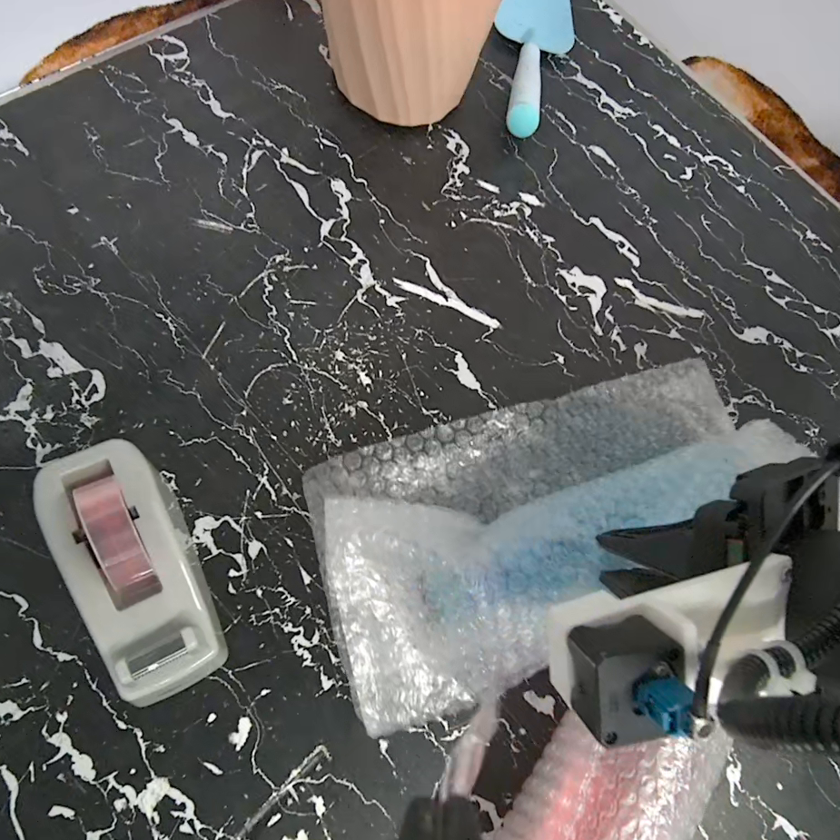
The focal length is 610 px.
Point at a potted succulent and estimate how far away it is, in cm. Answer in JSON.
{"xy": [409, 9], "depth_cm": 38.1}
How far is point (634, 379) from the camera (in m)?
0.438
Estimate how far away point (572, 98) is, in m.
0.527
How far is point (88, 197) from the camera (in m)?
0.405
